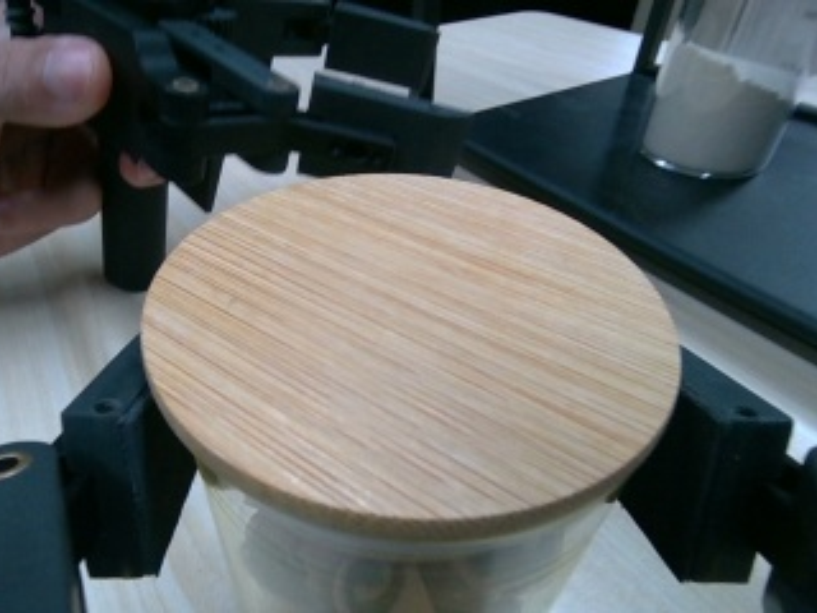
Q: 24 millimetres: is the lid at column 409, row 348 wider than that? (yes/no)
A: yes
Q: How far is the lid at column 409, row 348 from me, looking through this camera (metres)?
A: 0.061
